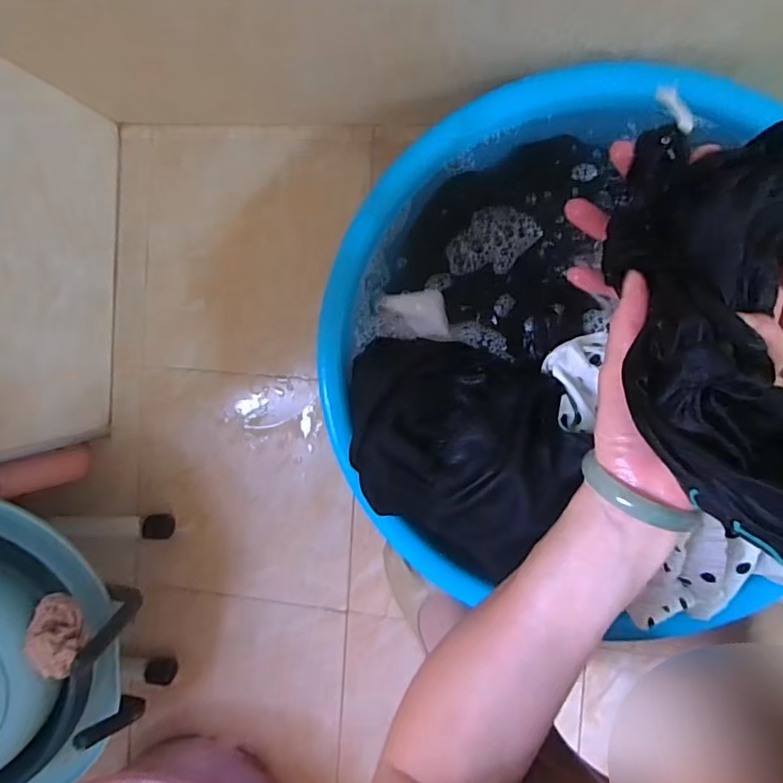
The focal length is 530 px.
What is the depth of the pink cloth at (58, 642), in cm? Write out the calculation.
Opposite edges: (54, 593), (54, 681)
Real span ≈ 8.5 cm
Span in pixels = 681 - 593 = 88 px
Depth = focal length · real span / span in pixels = 530 · 8.5 / 88 = 51.2 cm
